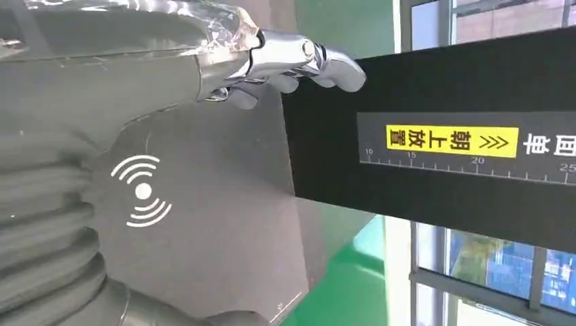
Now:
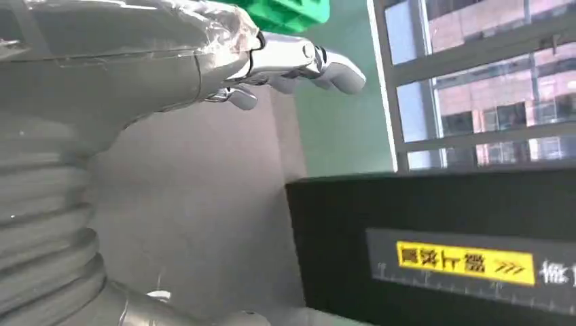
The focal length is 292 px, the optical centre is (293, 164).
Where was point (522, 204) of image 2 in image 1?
[519, 73]
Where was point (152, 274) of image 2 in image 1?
[139, 141]
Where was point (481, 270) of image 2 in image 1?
[466, 147]
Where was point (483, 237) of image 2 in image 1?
[473, 113]
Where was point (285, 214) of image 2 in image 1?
[277, 105]
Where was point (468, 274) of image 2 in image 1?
[452, 152]
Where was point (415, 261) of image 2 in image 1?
[402, 143]
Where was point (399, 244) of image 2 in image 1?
[388, 127]
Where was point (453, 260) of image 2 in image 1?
[440, 139]
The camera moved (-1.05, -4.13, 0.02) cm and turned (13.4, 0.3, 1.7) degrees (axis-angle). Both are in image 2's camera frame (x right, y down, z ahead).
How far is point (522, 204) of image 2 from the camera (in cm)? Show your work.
Same point in image 1: (519, 73)
Lens distortion: small
With the camera's turn undone = (519, 73) rotated by (-13.4, -0.3, -1.7) degrees = (505, 138)
Shift in y = 138 - 204 = -66 px
Pixels from centre = 138 - 164 = -26 px
Depth = (focal length * move down - pixels from centre * move ahead) / shift = (292 * (-4.13) - (-26) * 0.02) / (-66) = (-1205.96 - (-0.52)) / (-66) = -1205.44 / (-66) = 18.3 cm
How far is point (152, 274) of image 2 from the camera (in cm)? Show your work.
Same point in image 1: (139, 141)
Lens distortion: small
With the camera's turn undone = (139, 141) rotated by (-13.4, -0.3, -1.7) degrees = (136, 214)
Shift in y = 214 - 274 = -60 px
Pixels from centre = 214 - 164 = 50 px
Depth = (focal length * move down - pixels from centre * move ahead) / shift = (292 * (-4.13) - 50 * 0.02) / (-60) = (-1205.96 - 1) / (-60) = -1206.96 / (-60) = 20.1 cm
